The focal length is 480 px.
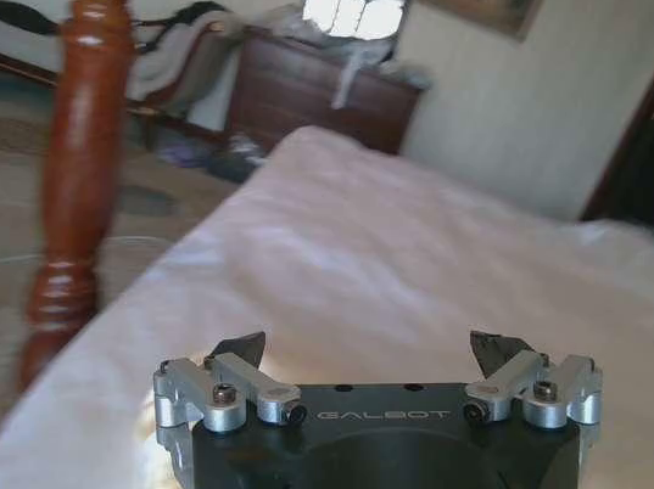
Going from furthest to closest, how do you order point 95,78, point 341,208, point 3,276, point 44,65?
point 44,65, point 3,276, point 341,208, point 95,78

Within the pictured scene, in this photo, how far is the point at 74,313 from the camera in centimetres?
67.9

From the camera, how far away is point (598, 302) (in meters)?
0.95

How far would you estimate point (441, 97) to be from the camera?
11.342 ft

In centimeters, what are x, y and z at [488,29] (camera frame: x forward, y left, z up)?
(326.6, -113.4, 150.6)

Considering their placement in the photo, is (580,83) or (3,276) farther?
(580,83)

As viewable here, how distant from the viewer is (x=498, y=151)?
356.3 cm

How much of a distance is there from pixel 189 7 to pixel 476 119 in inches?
84.09

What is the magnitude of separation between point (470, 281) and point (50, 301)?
0.64 metres

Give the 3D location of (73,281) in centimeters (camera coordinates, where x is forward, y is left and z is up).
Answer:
(66.9, 34.7, -5.1)

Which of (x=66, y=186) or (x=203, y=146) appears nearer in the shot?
(x=66, y=186)

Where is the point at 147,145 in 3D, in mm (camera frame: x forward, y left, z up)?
(2958, 1096, 611)

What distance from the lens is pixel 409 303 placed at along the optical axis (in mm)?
651

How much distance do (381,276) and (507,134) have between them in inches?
126.70

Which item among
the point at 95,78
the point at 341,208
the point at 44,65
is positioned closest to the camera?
the point at 95,78

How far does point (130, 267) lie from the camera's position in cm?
172.4

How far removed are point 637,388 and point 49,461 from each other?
0.70m

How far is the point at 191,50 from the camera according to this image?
2.73 metres

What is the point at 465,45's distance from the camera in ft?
10.89

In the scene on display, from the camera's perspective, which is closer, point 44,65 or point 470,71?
point 44,65

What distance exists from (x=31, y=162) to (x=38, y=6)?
73.45 inches

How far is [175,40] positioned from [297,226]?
244.3cm

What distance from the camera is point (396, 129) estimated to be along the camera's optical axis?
10.121 ft
